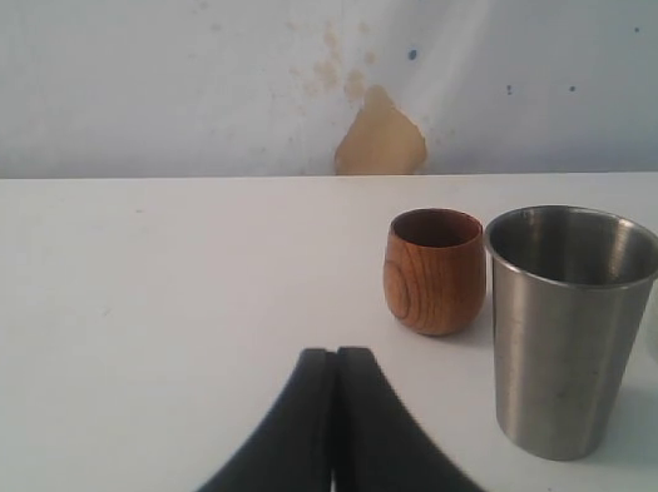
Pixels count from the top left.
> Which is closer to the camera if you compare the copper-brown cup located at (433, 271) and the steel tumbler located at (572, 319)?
For the copper-brown cup located at (433, 271) versus the steel tumbler located at (572, 319), closer to the camera is the steel tumbler.
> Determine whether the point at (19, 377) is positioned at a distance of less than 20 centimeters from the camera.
Nope
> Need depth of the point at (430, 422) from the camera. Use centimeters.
The camera sees the point at (430, 422) at a depth of 37.5 centimeters.
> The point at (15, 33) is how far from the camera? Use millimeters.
In camera coordinates, the point at (15, 33) has a depth of 684 millimeters.
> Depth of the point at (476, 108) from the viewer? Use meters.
The camera is separated from the point at (476, 108) by 0.707 meters.
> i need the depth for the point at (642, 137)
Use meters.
Measured from the camera, the point at (642, 137) is 0.719 meters away.
